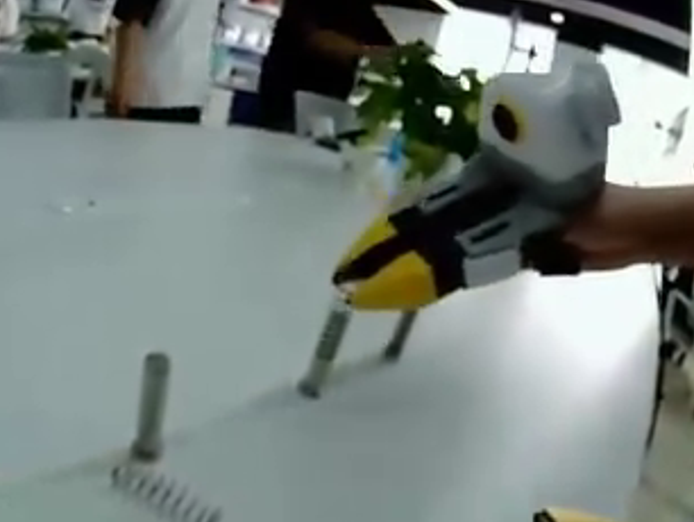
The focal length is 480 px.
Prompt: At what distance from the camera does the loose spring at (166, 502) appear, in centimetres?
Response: 18.4 cm

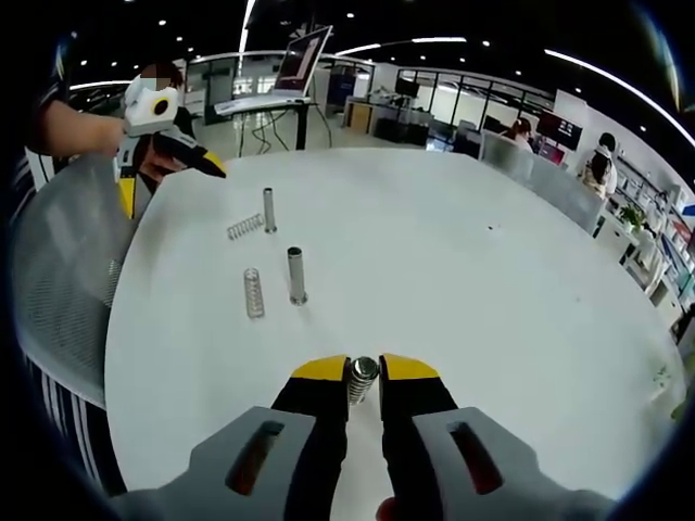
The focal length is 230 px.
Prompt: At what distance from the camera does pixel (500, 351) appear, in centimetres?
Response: 17.9 cm

